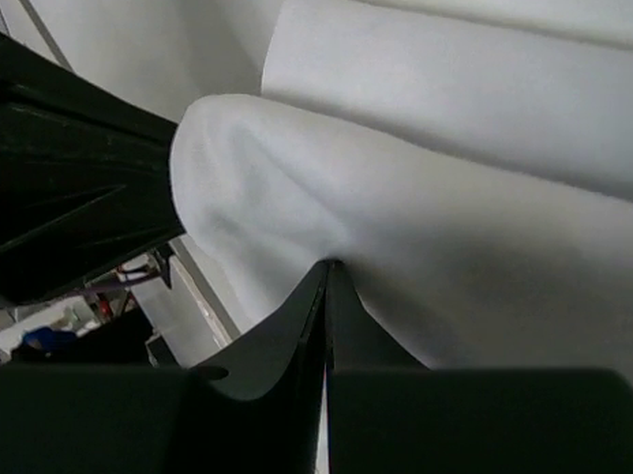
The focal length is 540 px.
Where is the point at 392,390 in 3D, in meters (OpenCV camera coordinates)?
(0.005, 0.009, 0.033)

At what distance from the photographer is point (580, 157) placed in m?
0.085

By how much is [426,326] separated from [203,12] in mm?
133

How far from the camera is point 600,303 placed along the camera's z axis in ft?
0.295

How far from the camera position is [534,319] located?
10.4cm

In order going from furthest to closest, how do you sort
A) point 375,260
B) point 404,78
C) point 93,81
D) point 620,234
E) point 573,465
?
point 93,81, point 375,260, point 404,78, point 620,234, point 573,465

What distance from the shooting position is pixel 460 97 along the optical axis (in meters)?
0.098

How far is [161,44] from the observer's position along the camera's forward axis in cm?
23.9

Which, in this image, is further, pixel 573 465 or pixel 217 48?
pixel 217 48

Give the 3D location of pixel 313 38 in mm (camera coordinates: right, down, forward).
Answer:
(-1, -46, 122)

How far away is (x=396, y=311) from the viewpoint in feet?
0.441

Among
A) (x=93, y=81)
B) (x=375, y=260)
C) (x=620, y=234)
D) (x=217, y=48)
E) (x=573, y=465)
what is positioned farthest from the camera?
(x=93, y=81)

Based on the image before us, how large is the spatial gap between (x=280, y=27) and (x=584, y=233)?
85mm

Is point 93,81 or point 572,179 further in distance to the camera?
point 93,81

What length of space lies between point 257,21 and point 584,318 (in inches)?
4.78

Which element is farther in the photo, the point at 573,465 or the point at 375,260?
the point at 375,260

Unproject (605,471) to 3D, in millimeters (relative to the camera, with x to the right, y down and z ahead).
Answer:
(16, 13, 29)

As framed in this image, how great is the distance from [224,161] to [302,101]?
25mm

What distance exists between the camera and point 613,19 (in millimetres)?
71

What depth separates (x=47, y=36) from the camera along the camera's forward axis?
48.6cm

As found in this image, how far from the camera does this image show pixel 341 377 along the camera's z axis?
0.115 ft

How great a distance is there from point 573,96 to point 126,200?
0.394 ft
